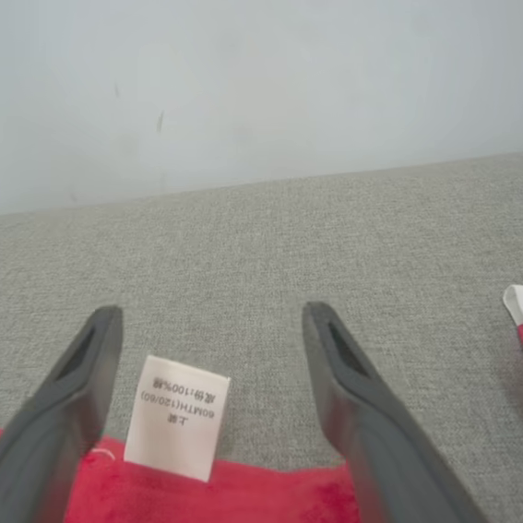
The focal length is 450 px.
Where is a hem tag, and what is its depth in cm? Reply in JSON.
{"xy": [177, 420], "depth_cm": 13.0}
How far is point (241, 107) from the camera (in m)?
0.38
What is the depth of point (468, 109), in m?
0.36
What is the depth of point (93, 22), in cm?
35.2
